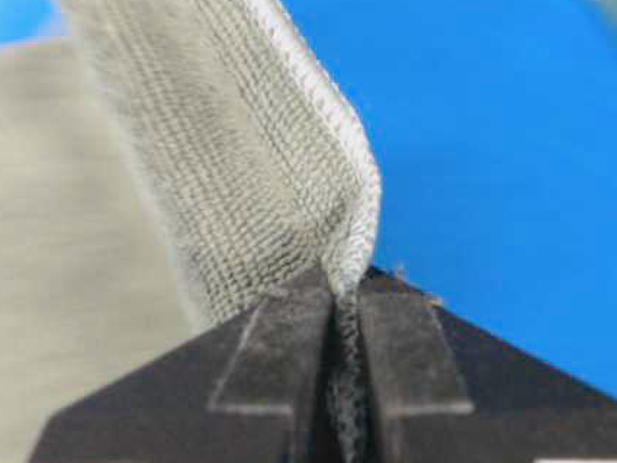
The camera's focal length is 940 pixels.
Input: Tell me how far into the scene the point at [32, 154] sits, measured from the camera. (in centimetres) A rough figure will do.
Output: 33
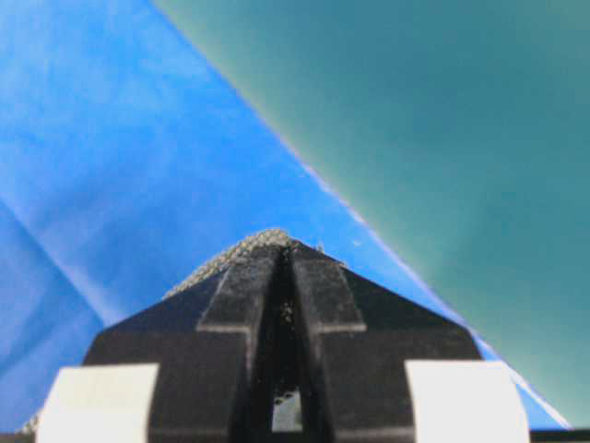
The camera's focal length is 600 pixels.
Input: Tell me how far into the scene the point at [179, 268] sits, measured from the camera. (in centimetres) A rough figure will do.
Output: 35
